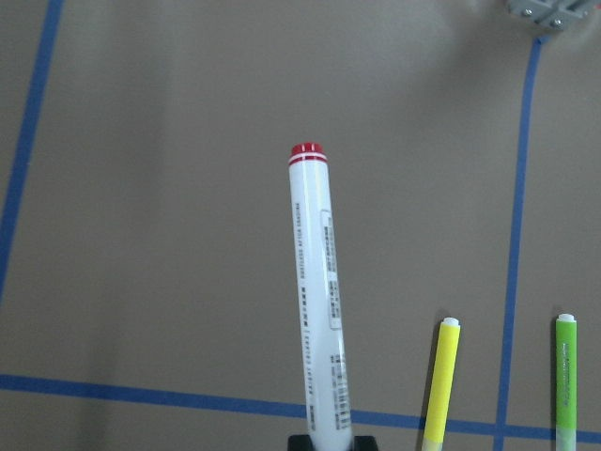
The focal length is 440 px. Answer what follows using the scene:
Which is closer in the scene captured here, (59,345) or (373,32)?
(59,345)

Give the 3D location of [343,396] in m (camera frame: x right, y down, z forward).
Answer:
(0.015, 0.059, 0.153)

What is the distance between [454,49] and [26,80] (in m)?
0.346

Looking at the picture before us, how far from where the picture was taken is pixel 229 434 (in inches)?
12.72

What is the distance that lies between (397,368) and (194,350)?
0.535ft

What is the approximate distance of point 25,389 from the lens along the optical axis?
295 millimetres

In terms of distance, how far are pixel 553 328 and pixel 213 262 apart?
0.308 m

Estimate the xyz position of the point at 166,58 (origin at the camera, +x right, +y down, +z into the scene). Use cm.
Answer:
(-10.2, -12.8, 33.2)

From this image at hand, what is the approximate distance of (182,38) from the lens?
1.101 ft

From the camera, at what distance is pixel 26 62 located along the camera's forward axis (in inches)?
12.19

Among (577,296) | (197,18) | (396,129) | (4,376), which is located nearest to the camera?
(4,376)

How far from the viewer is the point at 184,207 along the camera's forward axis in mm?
327

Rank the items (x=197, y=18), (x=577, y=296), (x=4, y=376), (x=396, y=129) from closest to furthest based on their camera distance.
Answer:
(x=4, y=376), (x=197, y=18), (x=396, y=129), (x=577, y=296)

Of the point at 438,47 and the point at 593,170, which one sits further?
the point at 593,170

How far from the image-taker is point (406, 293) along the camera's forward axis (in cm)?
36.3

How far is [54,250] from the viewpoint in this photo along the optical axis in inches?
12.01

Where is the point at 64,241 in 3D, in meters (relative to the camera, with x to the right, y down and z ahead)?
(-0.166, 0.010, 0.307)

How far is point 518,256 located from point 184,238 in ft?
0.951

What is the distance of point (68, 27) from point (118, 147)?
9.5 cm

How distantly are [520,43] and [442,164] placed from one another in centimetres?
14.6

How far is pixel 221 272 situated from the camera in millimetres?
330

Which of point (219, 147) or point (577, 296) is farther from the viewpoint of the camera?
point (577, 296)

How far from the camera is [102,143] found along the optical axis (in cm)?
31.7
